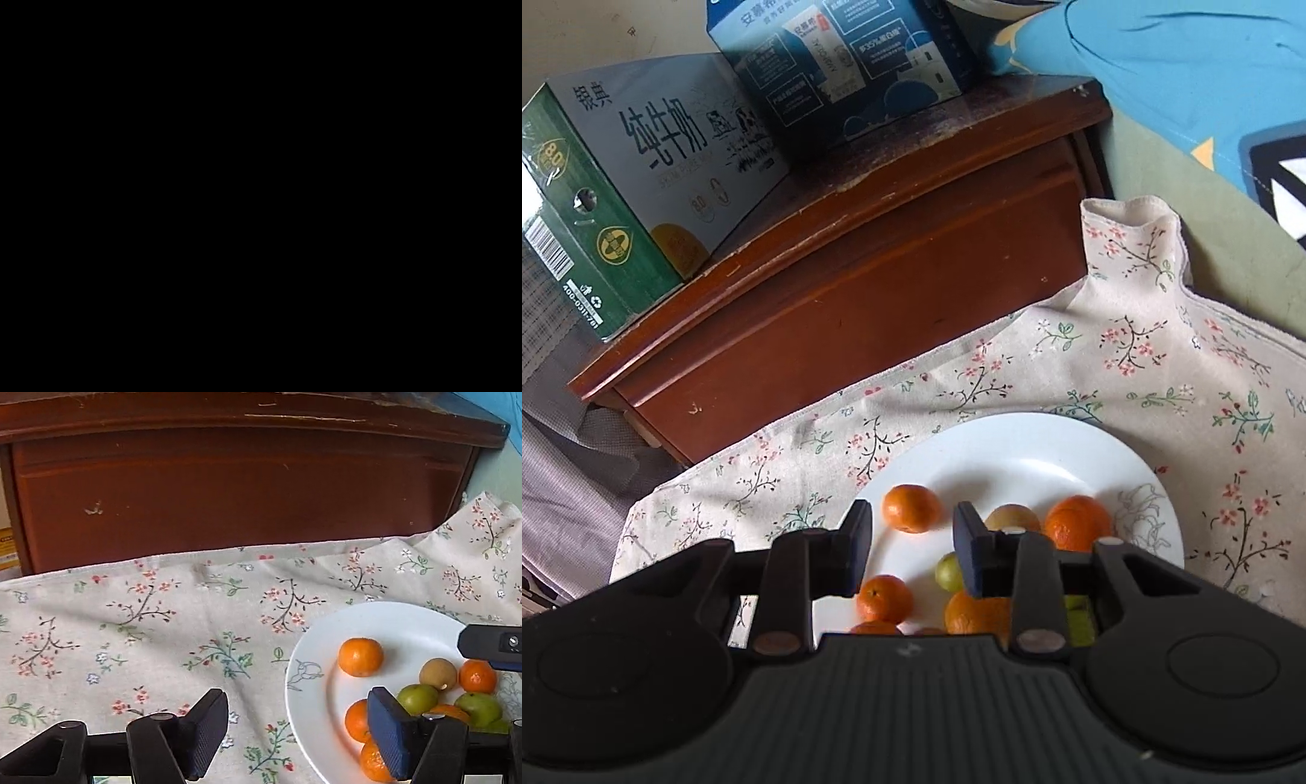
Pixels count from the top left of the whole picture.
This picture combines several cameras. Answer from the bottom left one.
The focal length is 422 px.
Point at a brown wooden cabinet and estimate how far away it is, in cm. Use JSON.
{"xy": [243, 472], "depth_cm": 32.6}
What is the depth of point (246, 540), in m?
0.38
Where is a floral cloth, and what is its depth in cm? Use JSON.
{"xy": [129, 636], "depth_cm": 29.0}
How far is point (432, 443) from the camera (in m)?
0.38
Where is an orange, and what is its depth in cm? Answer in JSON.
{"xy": [359, 657], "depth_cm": 29.8}
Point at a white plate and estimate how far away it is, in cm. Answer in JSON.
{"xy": [404, 621], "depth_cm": 35.3}
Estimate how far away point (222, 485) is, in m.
0.33
